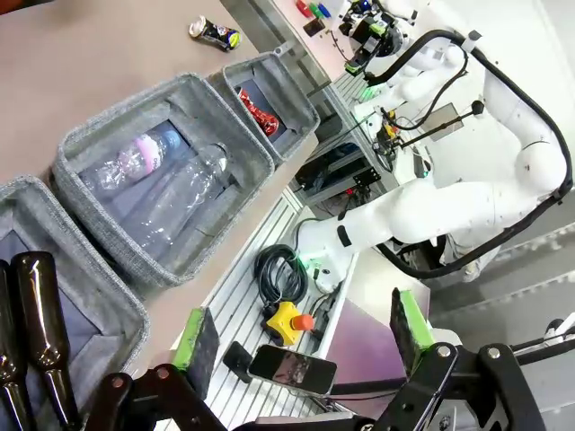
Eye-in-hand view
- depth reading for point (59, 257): 30.6 cm
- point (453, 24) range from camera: 56.5 cm
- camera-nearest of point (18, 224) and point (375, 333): point (18, 224)
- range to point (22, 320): 23.8 cm
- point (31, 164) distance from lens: 32.2 cm
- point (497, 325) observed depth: 226.2 cm
